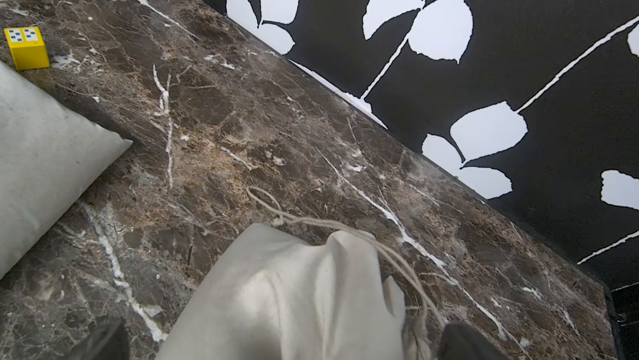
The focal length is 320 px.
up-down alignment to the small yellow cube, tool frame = up by 4.0 centimetres
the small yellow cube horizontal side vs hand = left
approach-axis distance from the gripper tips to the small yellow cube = 27.4 centimetres
